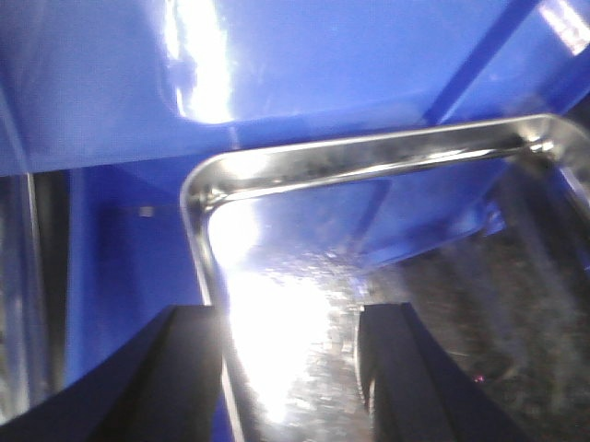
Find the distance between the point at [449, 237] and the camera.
29.7 cm
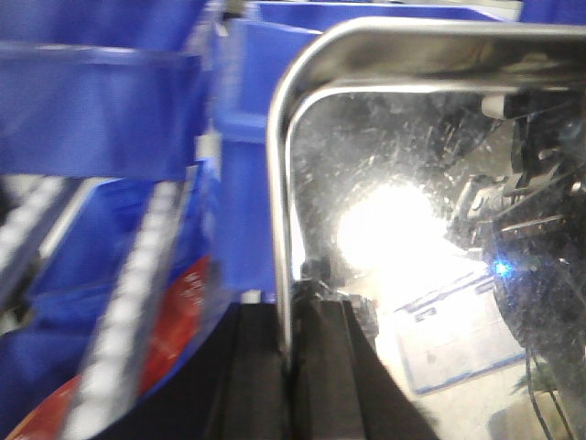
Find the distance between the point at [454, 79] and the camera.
16.6 cm
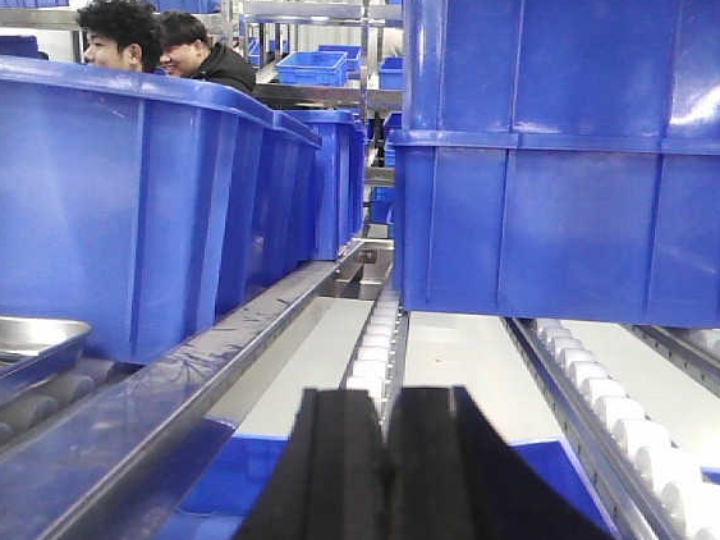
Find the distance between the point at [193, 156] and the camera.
36.7 cm
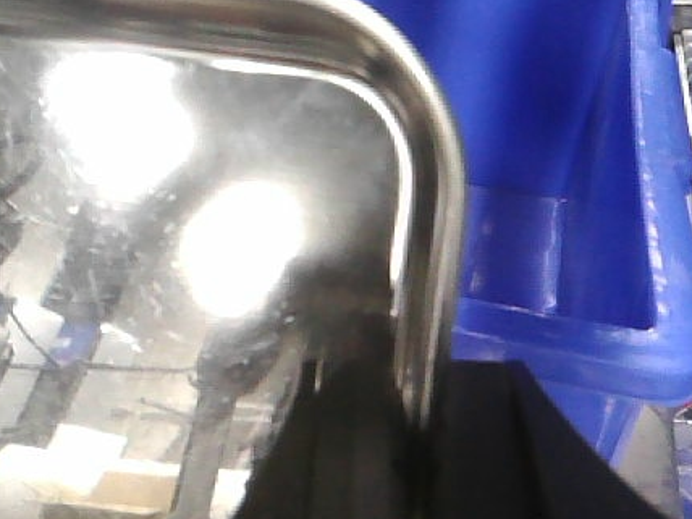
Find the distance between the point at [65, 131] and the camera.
15.6 cm
